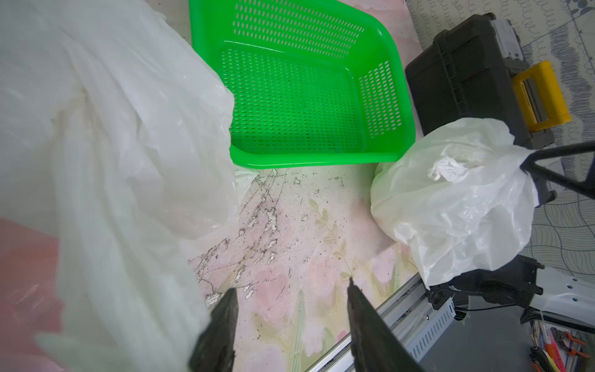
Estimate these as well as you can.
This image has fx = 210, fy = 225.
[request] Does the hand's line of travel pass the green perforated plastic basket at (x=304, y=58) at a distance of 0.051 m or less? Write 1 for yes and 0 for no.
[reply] 0
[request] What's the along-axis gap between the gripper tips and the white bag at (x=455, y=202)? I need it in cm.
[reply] 18.5 cm
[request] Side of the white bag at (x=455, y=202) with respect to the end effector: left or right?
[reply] Right
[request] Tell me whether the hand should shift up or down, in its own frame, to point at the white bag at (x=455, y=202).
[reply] Down
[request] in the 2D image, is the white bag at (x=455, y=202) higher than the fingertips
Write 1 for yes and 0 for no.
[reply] 1
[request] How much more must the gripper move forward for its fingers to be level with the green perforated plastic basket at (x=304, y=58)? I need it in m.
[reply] 0.422 m
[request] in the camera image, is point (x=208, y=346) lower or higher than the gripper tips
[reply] Lower
